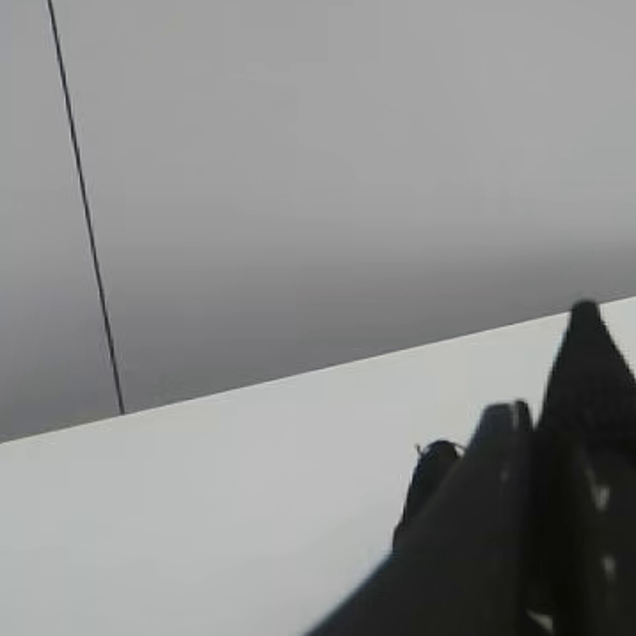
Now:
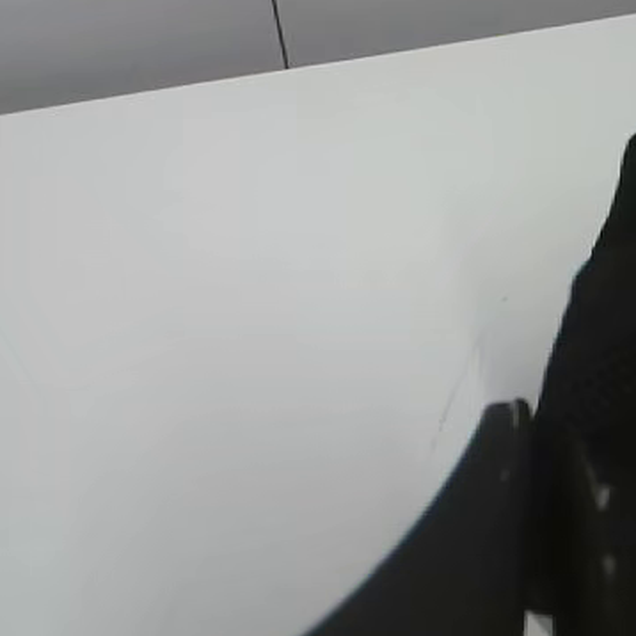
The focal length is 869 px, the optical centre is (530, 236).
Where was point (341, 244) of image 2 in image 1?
[156, 608]
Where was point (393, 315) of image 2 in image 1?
out of view
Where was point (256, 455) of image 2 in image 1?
out of view
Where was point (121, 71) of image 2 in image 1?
out of view
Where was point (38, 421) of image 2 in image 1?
out of view
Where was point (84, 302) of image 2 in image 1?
out of view
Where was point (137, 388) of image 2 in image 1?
out of view
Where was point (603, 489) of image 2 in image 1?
on the gripper
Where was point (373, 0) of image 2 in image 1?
[214, 333]
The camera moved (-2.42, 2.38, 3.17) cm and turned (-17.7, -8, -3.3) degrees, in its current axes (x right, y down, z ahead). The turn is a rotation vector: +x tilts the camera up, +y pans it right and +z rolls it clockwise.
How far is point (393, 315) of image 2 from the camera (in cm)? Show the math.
Match in image 1: out of view, so can't triangulate
Estimated depth ≈ 37.1 cm
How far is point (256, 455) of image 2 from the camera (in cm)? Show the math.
Match in image 1: out of view, so can't triangulate
Estimated depth ≈ 32.4 cm
